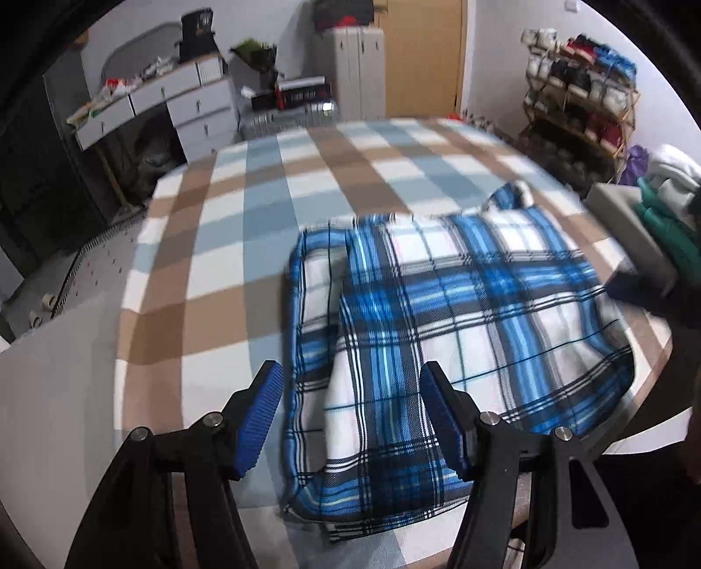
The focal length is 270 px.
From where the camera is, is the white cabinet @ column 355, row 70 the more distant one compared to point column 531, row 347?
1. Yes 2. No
1. Yes
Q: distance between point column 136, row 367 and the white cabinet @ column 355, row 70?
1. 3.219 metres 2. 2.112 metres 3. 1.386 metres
3. 1.386 metres
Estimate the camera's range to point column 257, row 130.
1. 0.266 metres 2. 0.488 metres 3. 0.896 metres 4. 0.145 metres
3. 0.896 metres
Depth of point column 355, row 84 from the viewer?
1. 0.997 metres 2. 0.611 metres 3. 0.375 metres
1. 0.997 metres
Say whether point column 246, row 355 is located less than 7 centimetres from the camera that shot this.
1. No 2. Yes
1. No
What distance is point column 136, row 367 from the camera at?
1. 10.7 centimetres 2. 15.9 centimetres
2. 15.9 centimetres
